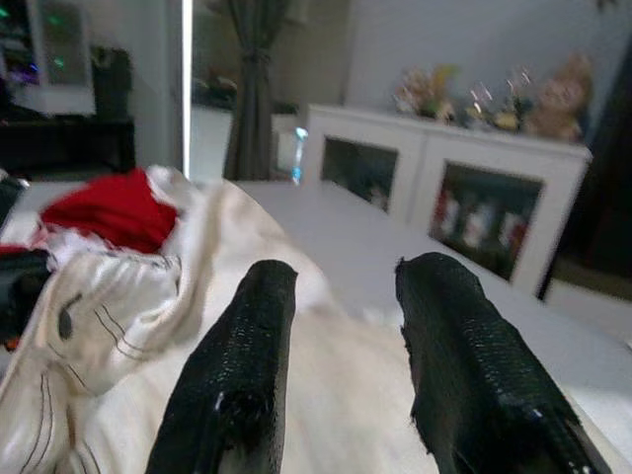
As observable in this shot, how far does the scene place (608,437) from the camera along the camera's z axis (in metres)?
0.339

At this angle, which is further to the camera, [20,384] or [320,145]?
[320,145]

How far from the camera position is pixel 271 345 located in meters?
0.066

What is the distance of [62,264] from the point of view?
25.9cm

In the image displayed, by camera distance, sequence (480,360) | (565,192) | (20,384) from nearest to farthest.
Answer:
(480,360)
(20,384)
(565,192)

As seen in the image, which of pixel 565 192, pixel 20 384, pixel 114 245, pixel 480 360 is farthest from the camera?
pixel 565 192

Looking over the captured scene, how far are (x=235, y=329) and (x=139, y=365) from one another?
10.05 inches

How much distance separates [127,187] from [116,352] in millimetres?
252

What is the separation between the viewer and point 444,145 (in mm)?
1081

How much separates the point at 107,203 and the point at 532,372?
47.8 cm

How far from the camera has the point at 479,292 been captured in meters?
0.080

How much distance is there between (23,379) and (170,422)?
0.725ft

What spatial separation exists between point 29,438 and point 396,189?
107.6 centimetres

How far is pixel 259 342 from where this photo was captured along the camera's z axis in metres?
0.065

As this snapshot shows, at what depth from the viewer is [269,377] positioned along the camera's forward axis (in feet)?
0.198

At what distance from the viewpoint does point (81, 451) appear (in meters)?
0.230

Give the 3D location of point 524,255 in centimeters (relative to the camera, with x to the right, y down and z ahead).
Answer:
(56.2, 6.7, 106.2)

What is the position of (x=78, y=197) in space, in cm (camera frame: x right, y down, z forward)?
(-27.5, -3.7, 46.3)

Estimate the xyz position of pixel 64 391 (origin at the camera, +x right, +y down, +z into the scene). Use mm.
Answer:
(-153, 99, 242)

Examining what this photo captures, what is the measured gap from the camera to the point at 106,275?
27.3 centimetres

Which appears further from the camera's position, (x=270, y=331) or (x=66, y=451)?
(x=66, y=451)

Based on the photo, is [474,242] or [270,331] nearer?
[270,331]

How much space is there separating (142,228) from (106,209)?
0.048 m
